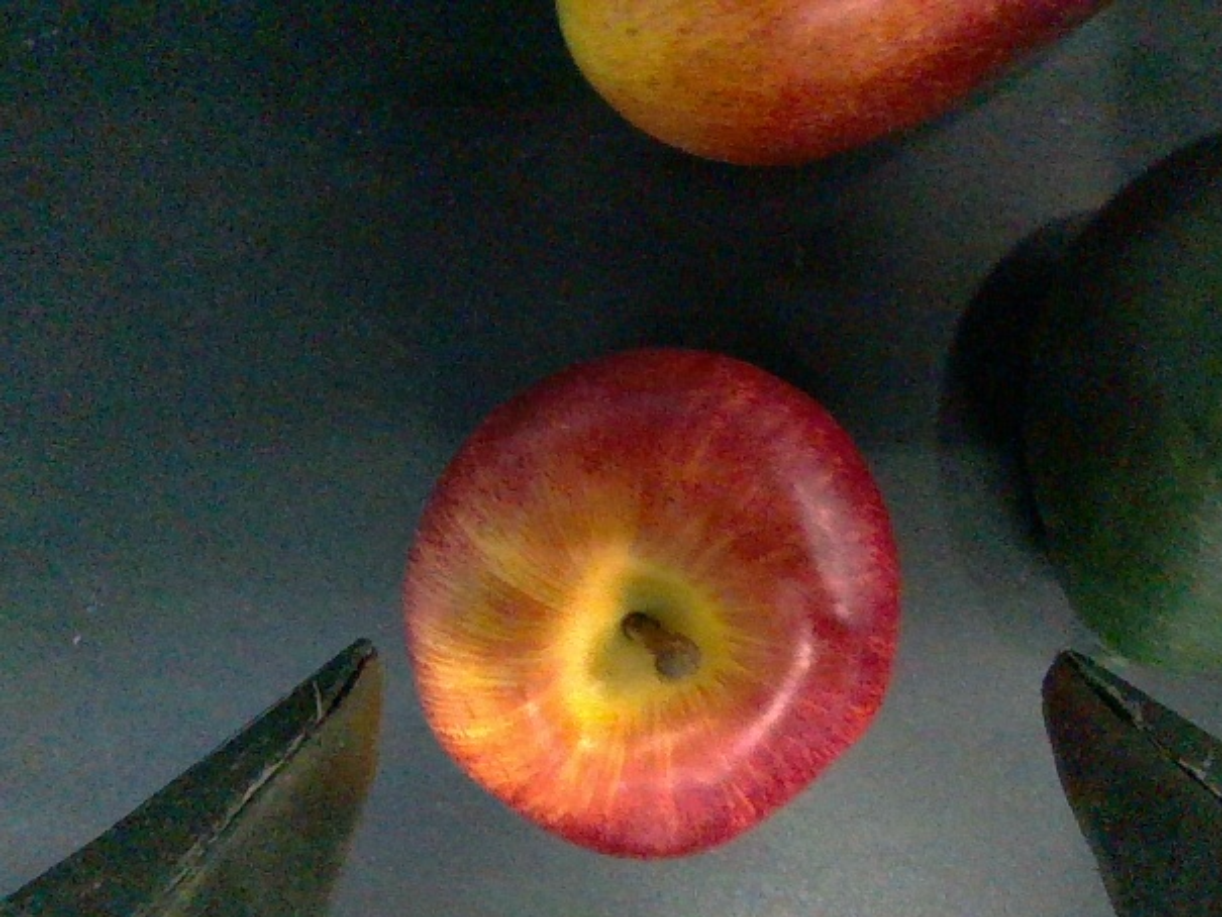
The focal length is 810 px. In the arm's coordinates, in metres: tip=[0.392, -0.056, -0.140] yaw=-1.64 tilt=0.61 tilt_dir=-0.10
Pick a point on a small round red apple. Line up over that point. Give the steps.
Small round red apple: pixel (651, 598)
Where the gripper would land: (705, 668)
Error right in the image: about -0.008 m
Error up in the image: about 0.008 m
Image right, in the arm's axes = (cos(yaw), sin(yaw)) = (cos(-1.64), sin(-1.64)) = (-0.069, -0.998)
Image up, in the arm's axes = (-sin(yaw), cos(yaw)) = (0.998, -0.069)
Move = error right * image right + error up * image up = -0.008 * (-0.069, -0.998) + 0.008 * (0.998, -0.069) = (0.009, 0.007) m
Goal = tip + move = (0.392, -0.056) + (0.009, 0.007) = (0.401, -0.049) m
Length of the move = sqrt(0.009^2 + 0.007^2) = 0.011 m
Lined up already (within 0.02 m)? 0.011 < 0.02, so yes
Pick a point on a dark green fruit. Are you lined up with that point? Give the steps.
Dark green fruit: pixel (1172, 404)
Where the gripper would land: (705, 668)
Error right in the image: about 0.073 m
Error up in the image: about 0.039 m
Image right, in the arm's axes = (cos(yaw), sin(yaw)) = (cos(-1.64), sin(-1.64)) = (-0.069, -0.998)
Image up, in the arm's axes = (-sin(yaw), cos(yaw)) = (0.998, -0.069)
Move = error right * image right + error up * image up = 0.073 * (-0.069, -0.998) + 0.039 * (0.998, -0.069) = (0.034, -0.076) m
Goal = tip + move = (0.392, -0.056) + (0.034, -0.076) = (0.426, -0.132) m
Length of the move = sqrt(0.034^2 + (-0.076)^2) = 0.083 m
Lined up (within 0.02 m)? 0.083 >= 0.02, so no
